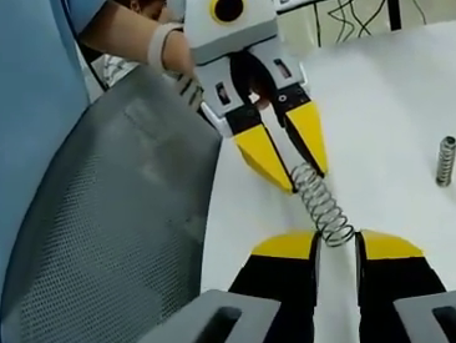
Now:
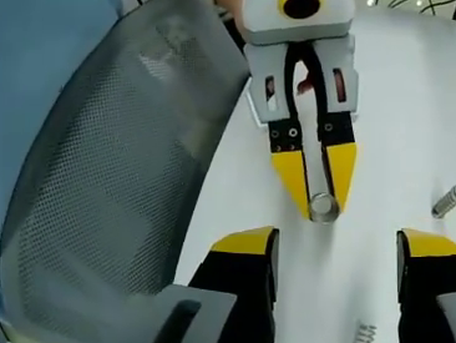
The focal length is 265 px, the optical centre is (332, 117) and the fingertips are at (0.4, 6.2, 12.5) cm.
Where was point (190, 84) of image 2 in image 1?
[169, 163]
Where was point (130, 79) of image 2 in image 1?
[111, 158]
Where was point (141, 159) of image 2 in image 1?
[138, 235]
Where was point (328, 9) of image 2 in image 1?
[251, 6]
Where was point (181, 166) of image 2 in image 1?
[179, 243]
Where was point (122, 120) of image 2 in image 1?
[112, 198]
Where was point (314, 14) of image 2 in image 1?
[241, 13]
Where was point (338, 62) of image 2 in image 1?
[276, 55]
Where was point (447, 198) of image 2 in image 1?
[442, 157]
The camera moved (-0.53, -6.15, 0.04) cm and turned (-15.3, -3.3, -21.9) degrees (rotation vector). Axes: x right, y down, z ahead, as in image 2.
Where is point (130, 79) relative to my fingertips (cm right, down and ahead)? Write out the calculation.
Same point in image 1: (111, 158)
Lens distortion: significant, but it mostly cancels in the depth
With the camera's turn undone = (111, 158) rotated by (15.3, 3.3, 21.9) degrees = (142, 6)
Shift in y = 6 - 79 = -73 px
Pixels from centre = 6 - 117 = -111 px
Depth = (focal length * move down - pixels from centre * move ahead) / shift = (265 * (-6.15) - (-111) * 0.04) / (-73) = (-1629.75 - (-4.44)) / (-73) = -1625.31 / (-73) = 22.3 cm
Right of the camera: about -21.8 cm
Down from the camera: about -4.2 cm
From the fingertips = (right, down, depth) - fingertips = (-21.8, -4.2, 22.3) - (0.4, 6.2, 12.5) = (-22.2, -10.4, 9.8) cm
Between the fingers? no
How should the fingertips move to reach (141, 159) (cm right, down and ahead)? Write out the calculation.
Same point in image 1: (138, 235)
Lens distortion: significant, but it mostly cancels in the depth
With the camera's turn undone = (138, 235) rotated by (15.3, 3.3, 21.9) degrees = (153, 87)
Shift in y = 87 - 159 = -72 px
Pixels from centre = 87 - 117 = -30 px
Depth = (focal length * move down - pixels from centre * move ahead) / shift = (265 * (-6.15) - (-30) * 0.04) / (-72) = (-1629.75 - (-1.2)) / (-72) = -1628.55 / (-72) = 22.6 cm
Right of the camera: about -20.3 cm
Down from the camera: about 4.4 cm
From the fingertips = (right, down, depth) - fingertips = (-20.3, 4.4, 22.6) - (0.4, 6.2, 12.5) = (-20.7, -1.8, 10.1) cm
Between the fingers? no
